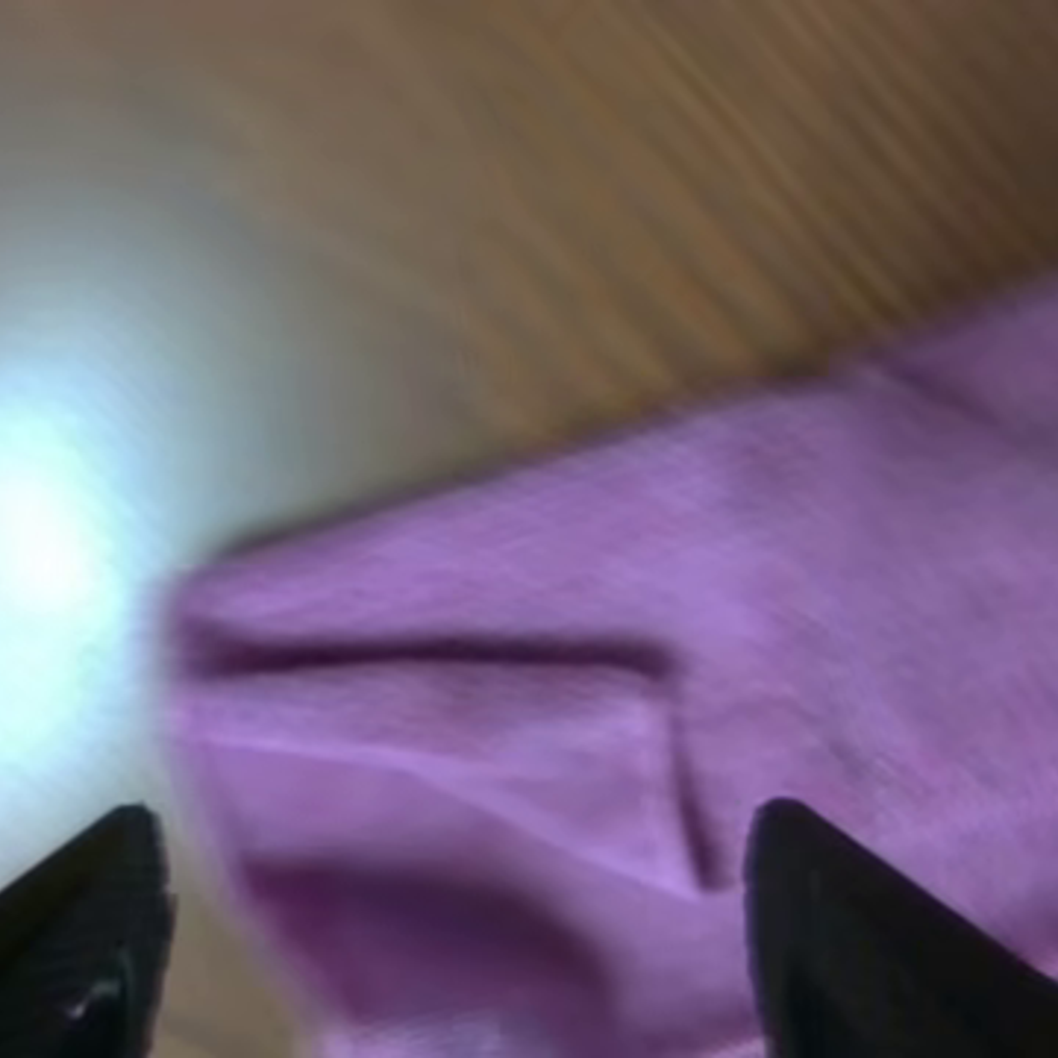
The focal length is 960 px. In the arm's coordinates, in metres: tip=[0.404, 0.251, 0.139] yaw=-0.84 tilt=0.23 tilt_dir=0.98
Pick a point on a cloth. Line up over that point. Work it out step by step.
Cloth: at (971, 583)
Going straight down, the gripper lands at: (481, 542)
Offset right in the picture ≈ 0.121 m
Offset up in the picture ≈ -0.006 m
Picture right, in the arm's axes = (cos(yaw), sin(yaw)) = (cos(-0.84), sin(-0.84)) = (0.667, -0.745)
Picture up, in the arm's axes = (-sin(yaw), cos(yaw)) = (0.745, 0.667)
Move = offset right · picture right + offset up · picture up = 0.121 · (0.667, -0.745) + (-0.006) · (0.745, 0.667) = (0.076, -0.094) m
Goal = tip + move = (0.404, 0.251) + (0.076, -0.094) = (0.480, 0.157) m
Distance to move = √(0.076² + (-0.094)²) = 0.121 m
Lined up already (within 0.02 m)? 0.121 ≥ 0.02, so no
